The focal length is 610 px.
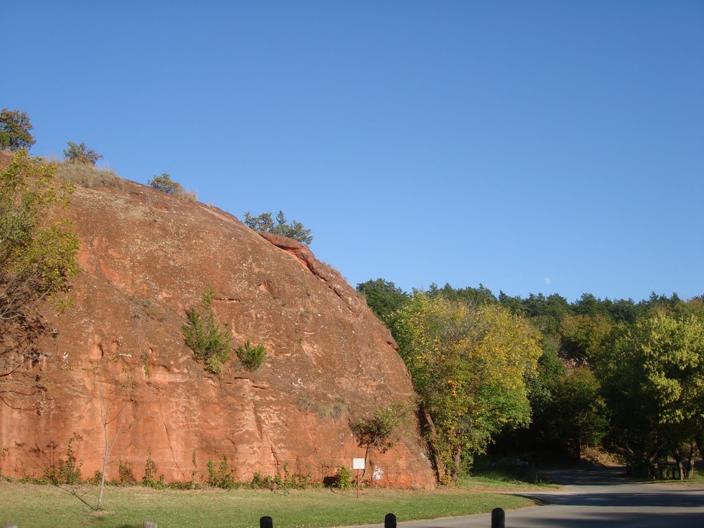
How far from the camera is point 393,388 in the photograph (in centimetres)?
3138

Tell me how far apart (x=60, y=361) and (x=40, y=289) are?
9.00ft

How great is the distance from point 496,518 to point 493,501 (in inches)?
789

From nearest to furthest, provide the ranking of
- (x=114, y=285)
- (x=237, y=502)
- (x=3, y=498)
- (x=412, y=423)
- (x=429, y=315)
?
(x=3, y=498), (x=237, y=502), (x=114, y=285), (x=412, y=423), (x=429, y=315)

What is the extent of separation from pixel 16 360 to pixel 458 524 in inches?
625

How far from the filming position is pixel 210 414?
2400 cm

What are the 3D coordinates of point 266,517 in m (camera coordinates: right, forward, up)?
(-1.12, 8.01, -3.32)

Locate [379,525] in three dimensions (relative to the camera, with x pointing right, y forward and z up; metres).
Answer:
(0.78, 17.58, -7.52)

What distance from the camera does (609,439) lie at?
192 ft

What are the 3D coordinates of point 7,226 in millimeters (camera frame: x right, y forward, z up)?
(-10670, 18969, 1162)

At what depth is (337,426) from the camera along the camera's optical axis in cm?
2688

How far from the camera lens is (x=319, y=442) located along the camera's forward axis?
26250 millimetres

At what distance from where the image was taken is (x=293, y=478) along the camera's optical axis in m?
24.9

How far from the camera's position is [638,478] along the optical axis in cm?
4288

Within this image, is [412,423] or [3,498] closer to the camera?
[3,498]

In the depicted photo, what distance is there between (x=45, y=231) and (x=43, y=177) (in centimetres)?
178

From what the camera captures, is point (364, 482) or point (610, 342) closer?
point (364, 482)

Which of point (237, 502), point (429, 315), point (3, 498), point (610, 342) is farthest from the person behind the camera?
point (610, 342)

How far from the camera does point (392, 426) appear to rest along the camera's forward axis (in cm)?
2736

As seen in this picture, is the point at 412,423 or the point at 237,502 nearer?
the point at 237,502

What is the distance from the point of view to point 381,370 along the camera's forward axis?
3147 centimetres

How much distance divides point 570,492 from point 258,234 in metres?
22.5

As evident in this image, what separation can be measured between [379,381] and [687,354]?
2143 cm
